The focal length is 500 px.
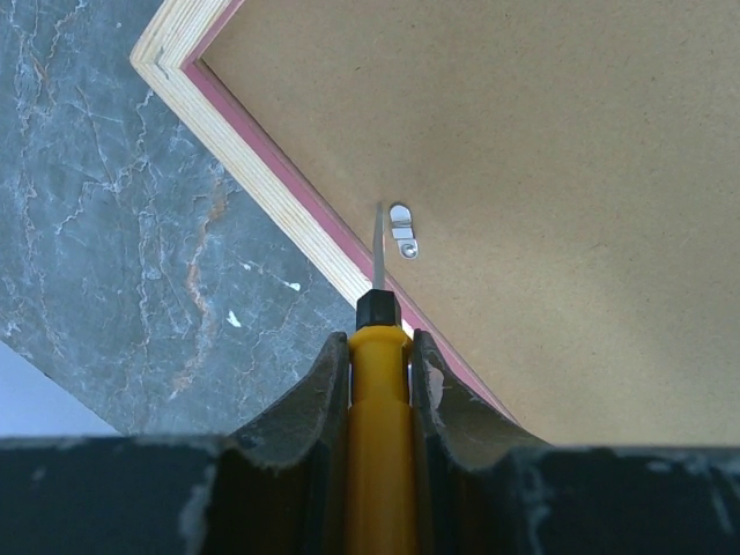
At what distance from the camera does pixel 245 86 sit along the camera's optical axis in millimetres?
183

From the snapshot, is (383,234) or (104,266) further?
(104,266)

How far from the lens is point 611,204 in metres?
0.16

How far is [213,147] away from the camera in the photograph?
0.644ft

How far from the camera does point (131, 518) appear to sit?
31mm

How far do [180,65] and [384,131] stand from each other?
2.99 inches

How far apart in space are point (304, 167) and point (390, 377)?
0.347ft

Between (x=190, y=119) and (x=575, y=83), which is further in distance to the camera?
(x=190, y=119)

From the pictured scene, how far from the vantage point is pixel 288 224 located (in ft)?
0.67

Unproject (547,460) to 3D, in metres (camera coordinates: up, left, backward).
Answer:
(-0.012, -0.012, -0.032)

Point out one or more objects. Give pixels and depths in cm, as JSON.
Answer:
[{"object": "yellow screwdriver", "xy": [379, 394], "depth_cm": 11.1}, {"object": "small metal clip", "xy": [401, 229], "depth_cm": 19.1}]

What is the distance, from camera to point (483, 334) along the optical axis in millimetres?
208

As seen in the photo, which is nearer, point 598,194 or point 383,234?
point 598,194

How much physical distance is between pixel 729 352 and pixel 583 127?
10.3cm

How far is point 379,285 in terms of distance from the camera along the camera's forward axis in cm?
16.1

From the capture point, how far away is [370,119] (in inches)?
6.75

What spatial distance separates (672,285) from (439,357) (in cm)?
10.2

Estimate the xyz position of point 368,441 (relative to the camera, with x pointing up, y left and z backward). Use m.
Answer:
(-0.033, 0.000, -0.100)
